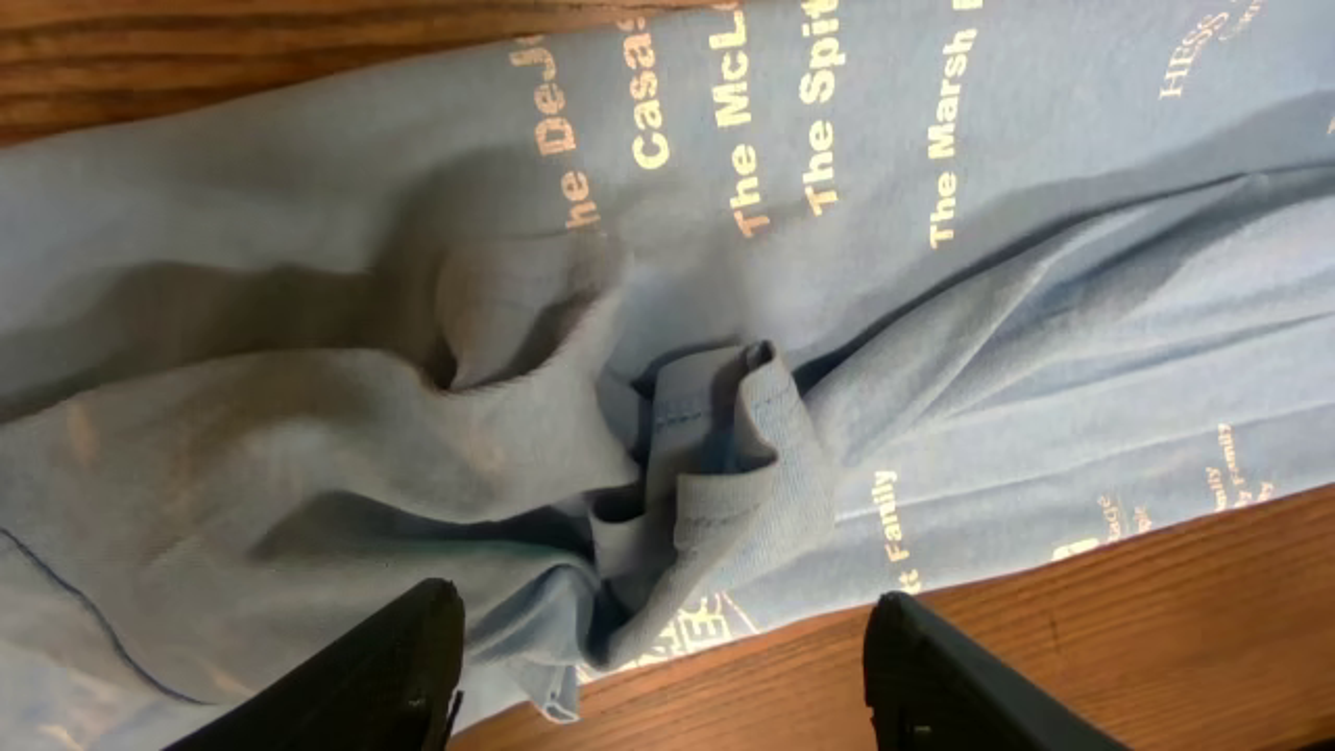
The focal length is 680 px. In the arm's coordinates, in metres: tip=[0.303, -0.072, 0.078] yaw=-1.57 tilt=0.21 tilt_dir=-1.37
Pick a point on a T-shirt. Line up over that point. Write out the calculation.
T-shirt: pixel (693, 324)
Spot straight below the gripper: (597, 376)
Gap right in the image: about 0.024 m
Gap up in the image: about 0.012 m
Image right, in the arm's axes = (cos(yaw), sin(yaw)) = (cos(-1.57), sin(-1.57)) = (0.001, -1.000)
Image up, in the arm's axes = (-sin(yaw), cos(yaw)) = (1.000, 0.001)
Move = gap right * image right + gap up * image up = 0.024 * (0.001, -1.000) + 0.012 * (1.000, 0.001) = (0.012, -0.024) m
Goal = tip + move = (0.303, -0.072) + (0.012, -0.024) = (0.315, -0.096) m
Length of the move = sqrt(0.012^2 + (-0.024)^2) = 0.027 m
Lined up before moving (within 0.02 m)? 0.027 >= 0.02, so no
